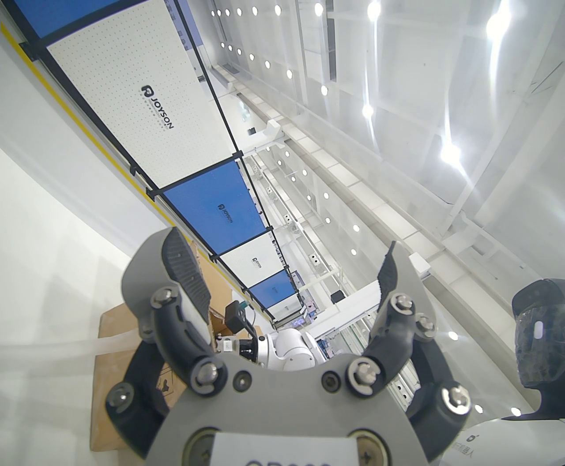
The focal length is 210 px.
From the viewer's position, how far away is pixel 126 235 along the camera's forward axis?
164.2 centimetres

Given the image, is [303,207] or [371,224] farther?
[303,207]

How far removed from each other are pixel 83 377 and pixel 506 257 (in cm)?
519.3

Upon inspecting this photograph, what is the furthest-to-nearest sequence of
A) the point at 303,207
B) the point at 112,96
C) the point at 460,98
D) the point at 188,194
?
the point at 303,207 > the point at 460,98 > the point at 188,194 > the point at 112,96

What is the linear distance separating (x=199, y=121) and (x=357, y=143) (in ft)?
14.674

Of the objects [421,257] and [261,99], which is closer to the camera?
[421,257]

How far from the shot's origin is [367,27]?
351.8cm

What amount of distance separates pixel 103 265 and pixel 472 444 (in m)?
0.810

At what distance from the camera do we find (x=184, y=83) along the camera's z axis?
1860mm

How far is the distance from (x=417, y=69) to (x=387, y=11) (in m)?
1.035

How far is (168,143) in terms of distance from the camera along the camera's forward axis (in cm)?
211.0

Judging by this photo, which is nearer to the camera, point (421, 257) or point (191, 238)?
point (191, 238)

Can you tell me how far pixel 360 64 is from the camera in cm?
410.0

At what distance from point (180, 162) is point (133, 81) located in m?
0.788

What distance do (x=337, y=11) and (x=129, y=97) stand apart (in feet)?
14.493

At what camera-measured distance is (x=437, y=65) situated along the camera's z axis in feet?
9.620

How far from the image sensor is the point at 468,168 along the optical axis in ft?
11.059

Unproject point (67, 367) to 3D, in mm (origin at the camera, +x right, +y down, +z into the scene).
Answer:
(-348, 213, 302)

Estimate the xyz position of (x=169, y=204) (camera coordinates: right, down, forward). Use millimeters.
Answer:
(-1388, -342, 2451)

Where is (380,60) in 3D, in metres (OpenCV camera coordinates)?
(1.693, -3.161, 3.692)

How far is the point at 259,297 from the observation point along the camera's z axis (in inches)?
171.06

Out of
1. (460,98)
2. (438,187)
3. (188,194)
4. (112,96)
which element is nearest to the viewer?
(112,96)

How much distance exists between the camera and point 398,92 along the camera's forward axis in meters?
3.737
